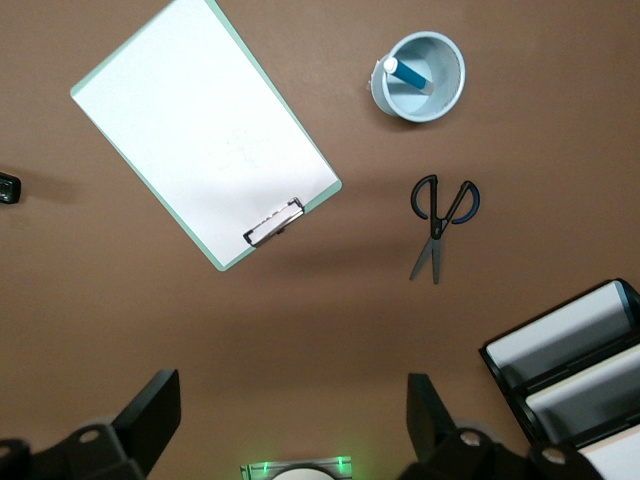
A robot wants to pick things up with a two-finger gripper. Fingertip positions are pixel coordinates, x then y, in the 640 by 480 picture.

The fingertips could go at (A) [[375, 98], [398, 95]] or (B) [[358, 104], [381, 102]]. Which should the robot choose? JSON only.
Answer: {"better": "A", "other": "finger_hits_object"}

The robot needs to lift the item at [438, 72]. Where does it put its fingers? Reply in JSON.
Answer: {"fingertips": [[364, 93], [405, 91]]}

